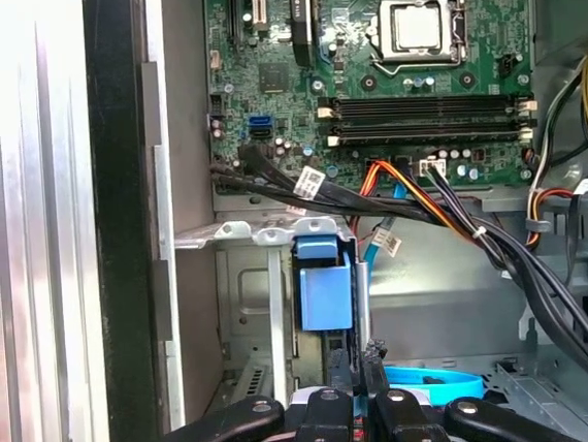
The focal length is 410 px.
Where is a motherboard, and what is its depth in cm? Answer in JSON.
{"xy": [352, 60], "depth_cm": 30.6}
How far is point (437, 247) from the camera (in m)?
0.331
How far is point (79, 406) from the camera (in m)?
0.330
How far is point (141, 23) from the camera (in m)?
0.153
